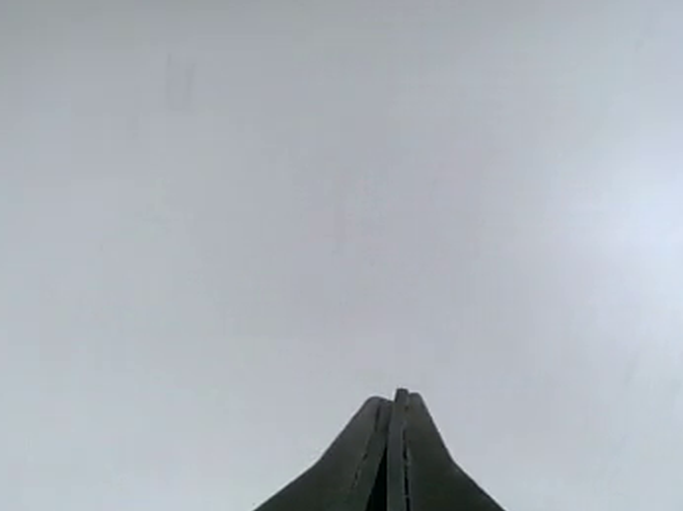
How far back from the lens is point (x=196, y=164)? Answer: roughly 40.8 cm
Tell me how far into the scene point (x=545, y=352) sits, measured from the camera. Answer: roughly 33.0 cm
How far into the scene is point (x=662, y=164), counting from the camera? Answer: roughly 33.1 cm
